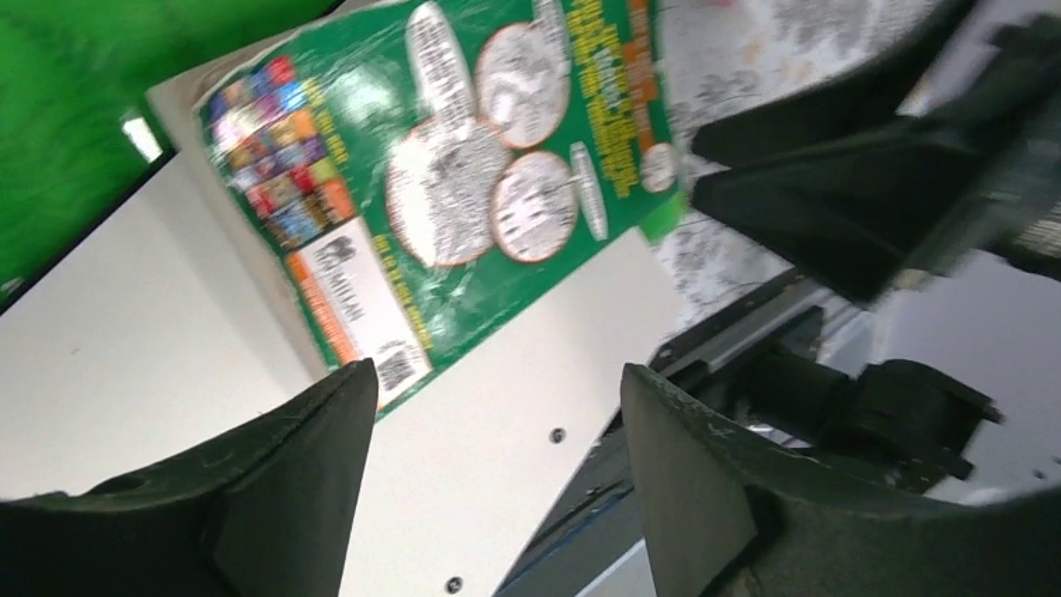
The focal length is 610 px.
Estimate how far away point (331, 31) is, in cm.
18.0
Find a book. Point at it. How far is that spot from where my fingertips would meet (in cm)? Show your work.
Where the fingertips would meet: at (496, 375), depth ≈ 14.9 cm
Book: at (429, 145), depth ≈ 21.0 cm
Forward = object depth - fingertip depth = 21.0 - 14.9 = 6.1 cm
Right of the fingertips ≈ -2.4 cm
Down from the fingertips ≈ -7.2 cm
Distance = √(forward² + right² + down²) = √(6.1² + (-2.4)² + (-7.2)²) = 9.7 cm
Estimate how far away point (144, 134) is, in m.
0.19
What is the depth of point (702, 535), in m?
0.09
